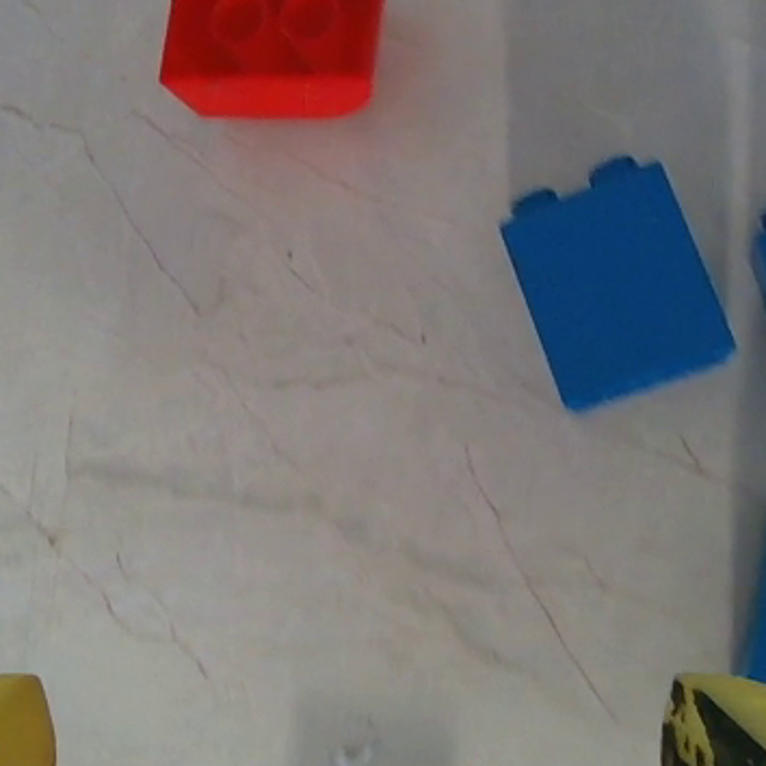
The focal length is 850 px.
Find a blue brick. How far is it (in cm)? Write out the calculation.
Location: (613, 280)
Edge pixels: (581, 190), (654, 386)
Size in pixels = sqrt((654 - 581)^2 + (386 - 190)^2) = 209 px
Real size: about 3.9 cm
Depth = focal length * real size / size in pixels = 850 * 3.9 / 209 = 15.9 cm
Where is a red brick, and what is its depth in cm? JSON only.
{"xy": [278, 24], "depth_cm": 17.5}
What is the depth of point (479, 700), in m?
0.173
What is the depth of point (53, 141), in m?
0.219
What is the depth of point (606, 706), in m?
0.165
